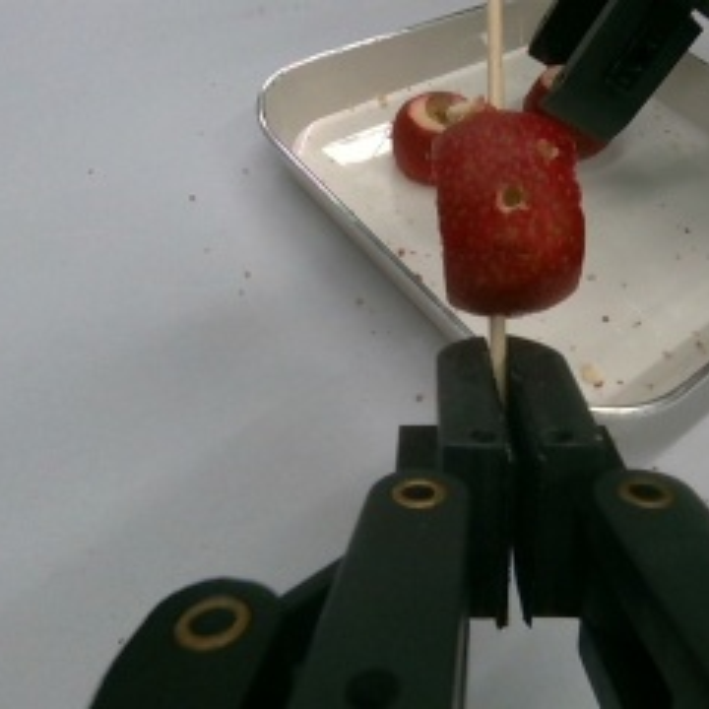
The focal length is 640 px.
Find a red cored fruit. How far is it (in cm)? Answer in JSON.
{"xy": [503, 155], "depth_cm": 7.7}
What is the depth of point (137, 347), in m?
0.15
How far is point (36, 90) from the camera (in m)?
0.21
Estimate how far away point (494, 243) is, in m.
0.08
